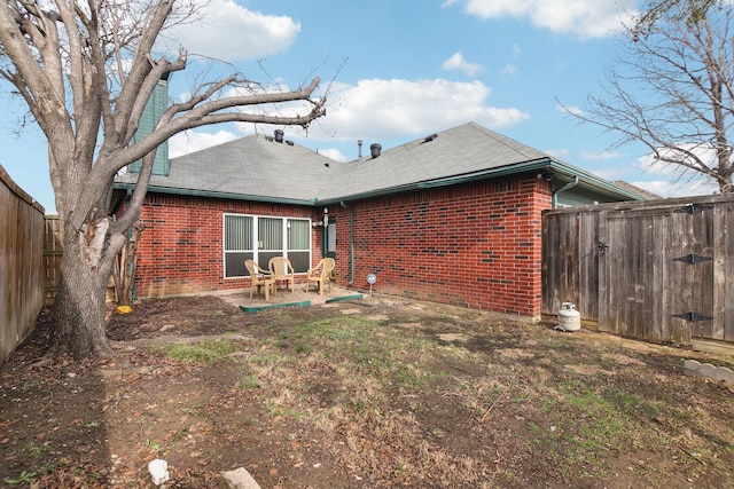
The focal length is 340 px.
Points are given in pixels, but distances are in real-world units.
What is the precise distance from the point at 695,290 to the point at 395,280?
5.86 metres

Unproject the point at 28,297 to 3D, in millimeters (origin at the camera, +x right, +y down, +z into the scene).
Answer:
(-4992, 777, 4941)

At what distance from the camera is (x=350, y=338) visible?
519 cm

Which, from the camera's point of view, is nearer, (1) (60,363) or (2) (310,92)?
(1) (60,363)

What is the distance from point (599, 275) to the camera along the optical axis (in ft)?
18.8

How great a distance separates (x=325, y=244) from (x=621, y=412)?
969 centimetres

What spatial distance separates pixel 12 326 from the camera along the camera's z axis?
3.96 meters

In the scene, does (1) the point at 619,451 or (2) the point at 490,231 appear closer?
(1) the point at 619,451

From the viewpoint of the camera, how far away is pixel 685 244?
4.89 meters

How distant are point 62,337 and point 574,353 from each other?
6.55 m

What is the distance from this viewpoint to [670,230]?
16.5 ft

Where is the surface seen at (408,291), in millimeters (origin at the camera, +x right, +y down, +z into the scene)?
(1090, 1224, 8734)

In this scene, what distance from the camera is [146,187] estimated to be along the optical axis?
5961mm

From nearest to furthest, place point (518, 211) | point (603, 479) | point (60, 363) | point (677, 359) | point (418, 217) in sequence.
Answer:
point (603, 479), point (60, 363), point (677, 359), point (518, 211), point (418, 217)

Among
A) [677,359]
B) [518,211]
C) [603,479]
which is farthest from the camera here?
[518,211]

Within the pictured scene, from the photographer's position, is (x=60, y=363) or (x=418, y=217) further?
(x=418, y=217)

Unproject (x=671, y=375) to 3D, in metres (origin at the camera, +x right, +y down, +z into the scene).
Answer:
(3.55, 1.52, 3.91)

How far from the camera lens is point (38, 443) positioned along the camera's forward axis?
93.1 inches

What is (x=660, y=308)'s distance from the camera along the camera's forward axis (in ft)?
16.8

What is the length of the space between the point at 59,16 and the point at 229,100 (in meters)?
3.49

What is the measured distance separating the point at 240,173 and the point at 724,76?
596 inches

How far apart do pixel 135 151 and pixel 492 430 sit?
5126 mm

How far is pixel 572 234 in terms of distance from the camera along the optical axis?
6.07m
